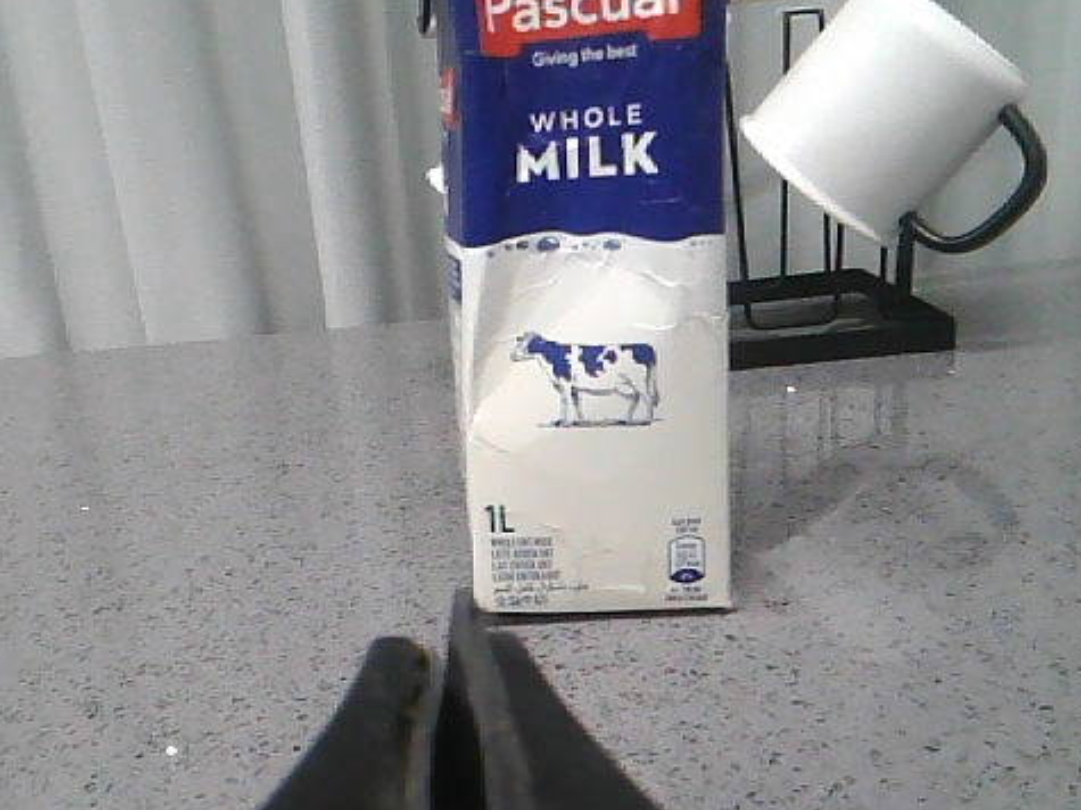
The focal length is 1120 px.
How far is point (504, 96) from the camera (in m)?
0.284
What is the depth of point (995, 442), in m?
0.435
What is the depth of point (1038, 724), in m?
0.270
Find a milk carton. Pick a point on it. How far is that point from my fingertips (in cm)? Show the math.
Where the fingertips would meet: at (434, 778), depth ≈ 11.6 cm
Milk carton: at (595, 301), depth ≈ 29.7 cm
Ahead = object depth - fingertip depth = 29.7 - 11.6 = 18.1 cm
Right of the fingertips ≈ 4.2 cm
Down from the fingertips ≈ -7.5 cm
Distance = √(ahead² + right² + down²) = √(18.1² + 4.2² + (-7.5)²) = 20.0 cm
